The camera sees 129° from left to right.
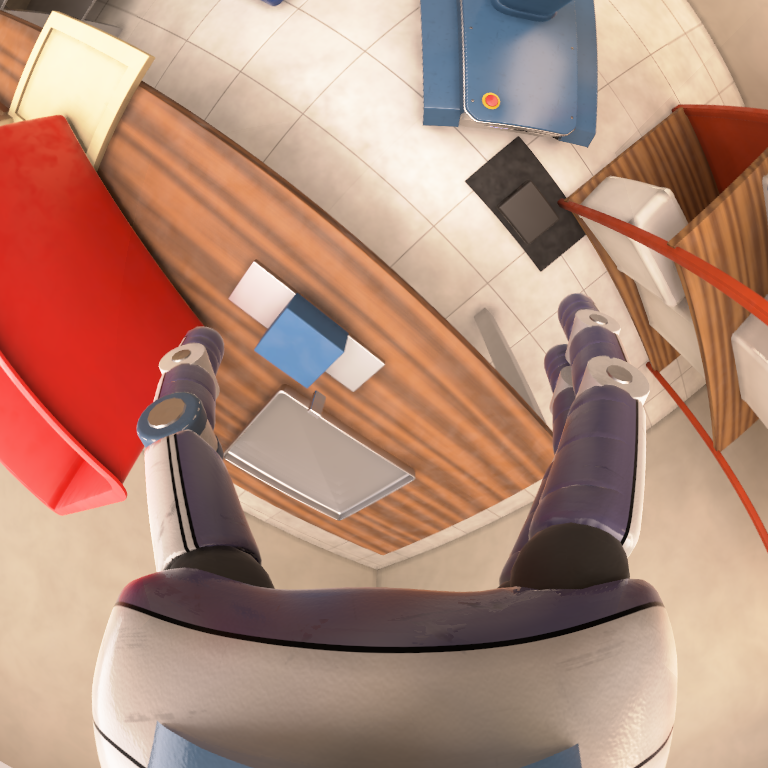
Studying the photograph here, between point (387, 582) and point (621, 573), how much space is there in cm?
305.7

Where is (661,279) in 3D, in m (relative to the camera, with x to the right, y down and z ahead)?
(0.814, -0.307, 0.738)

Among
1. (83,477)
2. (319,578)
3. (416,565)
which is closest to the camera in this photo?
(83,477)

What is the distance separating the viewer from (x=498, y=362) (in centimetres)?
101.3

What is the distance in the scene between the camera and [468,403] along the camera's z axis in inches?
23.81

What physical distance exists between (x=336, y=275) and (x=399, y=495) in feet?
1.754

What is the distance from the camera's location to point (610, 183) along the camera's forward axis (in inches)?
31.82

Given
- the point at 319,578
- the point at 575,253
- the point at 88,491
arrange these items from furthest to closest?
1. the point at 319,578
2. the point at 575,253
3. the point at 88,491

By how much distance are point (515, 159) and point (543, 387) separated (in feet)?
3.323

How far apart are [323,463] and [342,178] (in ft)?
2.966

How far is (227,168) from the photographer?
369 mm

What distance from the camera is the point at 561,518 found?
4.4cm

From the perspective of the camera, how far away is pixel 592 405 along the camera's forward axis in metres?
0.062

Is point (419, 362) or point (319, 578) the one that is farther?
point (319, 578)

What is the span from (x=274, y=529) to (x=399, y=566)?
43.09 inches

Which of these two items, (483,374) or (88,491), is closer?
(88,491)

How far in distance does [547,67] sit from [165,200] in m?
0.940

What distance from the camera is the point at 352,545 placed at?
2.487 metres

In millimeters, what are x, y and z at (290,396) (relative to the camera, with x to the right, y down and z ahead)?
(-161, 22, 576)

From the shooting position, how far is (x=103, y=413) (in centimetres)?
29.8

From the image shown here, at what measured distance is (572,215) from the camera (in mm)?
1011

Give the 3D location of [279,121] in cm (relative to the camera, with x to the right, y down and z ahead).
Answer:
(-34.7, -87.2, 86.5)

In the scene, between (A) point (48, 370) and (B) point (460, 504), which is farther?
(B) point (460, 504)
